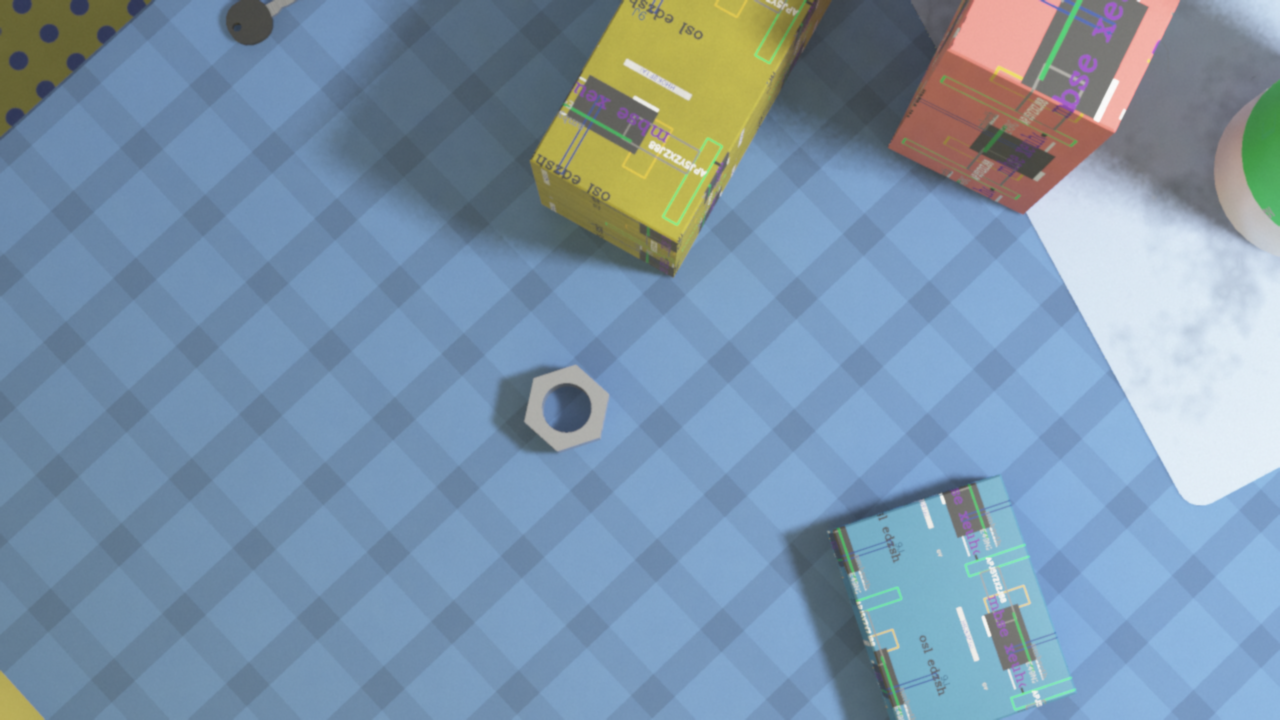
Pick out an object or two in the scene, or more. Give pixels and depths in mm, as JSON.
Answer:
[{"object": "key", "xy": [254, 19], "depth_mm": 872}, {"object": "box", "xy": [952, 607], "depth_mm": 823}]

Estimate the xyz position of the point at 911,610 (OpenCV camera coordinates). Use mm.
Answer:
(110, 102, 823)

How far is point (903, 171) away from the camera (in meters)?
0.869

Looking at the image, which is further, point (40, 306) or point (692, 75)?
point (40, 306)

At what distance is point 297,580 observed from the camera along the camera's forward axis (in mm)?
852

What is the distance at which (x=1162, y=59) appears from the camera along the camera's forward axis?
87.4 centimetres

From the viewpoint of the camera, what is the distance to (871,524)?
0.827 metres

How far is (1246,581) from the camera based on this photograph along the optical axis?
852 mm

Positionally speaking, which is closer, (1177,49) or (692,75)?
(692,75)

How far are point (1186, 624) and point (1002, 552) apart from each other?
0.300ft

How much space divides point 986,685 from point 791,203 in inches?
8.59

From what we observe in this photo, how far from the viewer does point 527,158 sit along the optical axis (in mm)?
870

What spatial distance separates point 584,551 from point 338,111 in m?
0.217

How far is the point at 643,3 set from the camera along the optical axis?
778 millimetres

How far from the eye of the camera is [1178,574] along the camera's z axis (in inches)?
33.57

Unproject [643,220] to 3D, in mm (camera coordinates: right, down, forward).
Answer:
(1, -53, 769)

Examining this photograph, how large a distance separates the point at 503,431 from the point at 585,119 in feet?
0.504
